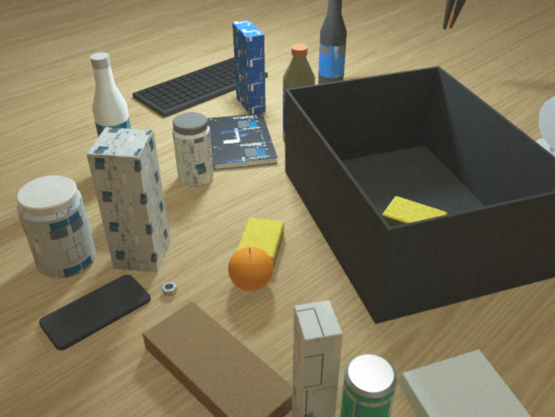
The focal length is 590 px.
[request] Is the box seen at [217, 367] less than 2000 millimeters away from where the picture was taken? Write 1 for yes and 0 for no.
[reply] 1
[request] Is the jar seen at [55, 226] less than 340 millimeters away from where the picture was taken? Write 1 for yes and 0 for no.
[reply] 0
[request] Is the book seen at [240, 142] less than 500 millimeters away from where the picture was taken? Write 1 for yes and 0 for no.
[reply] 0
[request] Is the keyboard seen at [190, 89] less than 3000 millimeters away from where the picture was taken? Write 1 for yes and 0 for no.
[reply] 1
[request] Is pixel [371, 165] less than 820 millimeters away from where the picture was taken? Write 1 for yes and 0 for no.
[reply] 0
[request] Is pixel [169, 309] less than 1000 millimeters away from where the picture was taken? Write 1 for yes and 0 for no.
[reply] 1
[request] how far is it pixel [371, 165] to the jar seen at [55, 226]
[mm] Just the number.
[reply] 586
